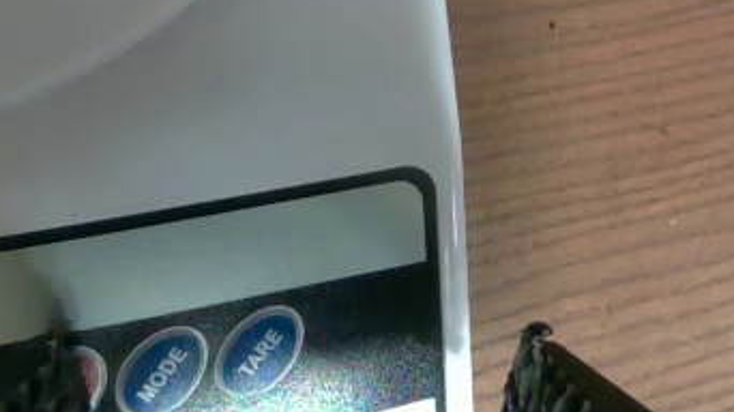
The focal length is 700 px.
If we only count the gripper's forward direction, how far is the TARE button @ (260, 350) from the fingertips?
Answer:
Roughly 6 millimetres
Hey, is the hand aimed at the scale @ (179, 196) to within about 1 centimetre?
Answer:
No
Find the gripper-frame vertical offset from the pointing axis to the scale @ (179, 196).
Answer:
Up by 24 millimetres
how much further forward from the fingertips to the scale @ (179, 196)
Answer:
Roughly 10 millimetres
